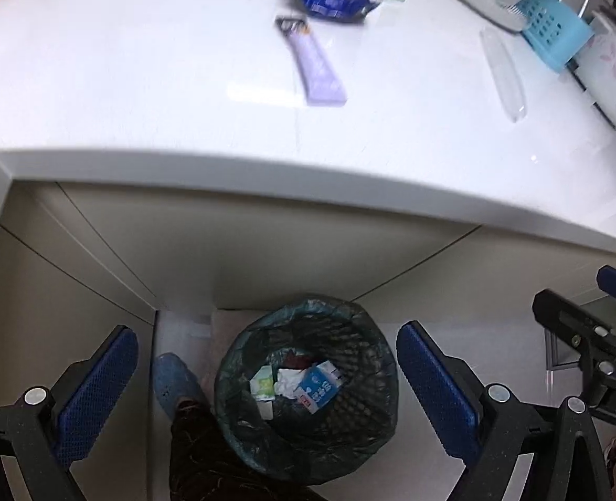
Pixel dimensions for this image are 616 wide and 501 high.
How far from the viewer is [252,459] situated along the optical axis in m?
0.372

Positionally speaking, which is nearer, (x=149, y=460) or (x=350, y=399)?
(x=350, y=399)

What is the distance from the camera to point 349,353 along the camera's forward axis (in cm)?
53.7

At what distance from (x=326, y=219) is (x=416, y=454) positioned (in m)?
1.039

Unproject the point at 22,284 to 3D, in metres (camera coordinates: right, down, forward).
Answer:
(-0.252, 0.034, 0.203)

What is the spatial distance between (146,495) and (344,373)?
708 mm

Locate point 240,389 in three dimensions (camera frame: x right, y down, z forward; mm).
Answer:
(-91, 200, 423)

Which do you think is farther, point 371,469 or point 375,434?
point 371,469

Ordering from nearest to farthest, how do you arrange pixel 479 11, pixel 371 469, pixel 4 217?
pixel 4 217
pixel 479 11
pixel 371 469

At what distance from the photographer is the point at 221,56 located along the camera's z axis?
0.609ft

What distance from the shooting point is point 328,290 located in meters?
0.515

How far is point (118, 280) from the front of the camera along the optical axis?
48.1 centimetres

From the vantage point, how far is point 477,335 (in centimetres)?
110.4

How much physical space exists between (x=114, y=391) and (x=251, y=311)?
62.5 cm

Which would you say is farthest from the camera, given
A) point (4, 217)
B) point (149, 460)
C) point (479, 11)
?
point (149, 460)

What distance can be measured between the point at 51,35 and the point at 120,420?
650mm

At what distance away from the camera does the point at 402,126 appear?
200 mm

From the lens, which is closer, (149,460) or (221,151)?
(221,151)

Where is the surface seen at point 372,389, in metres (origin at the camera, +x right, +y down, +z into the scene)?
(0.107, 0.219, 0.473)

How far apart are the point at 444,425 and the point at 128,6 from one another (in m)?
0.348

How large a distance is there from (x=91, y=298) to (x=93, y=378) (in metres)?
0.384

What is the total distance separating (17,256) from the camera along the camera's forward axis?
193mm

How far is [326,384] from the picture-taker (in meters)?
0.600
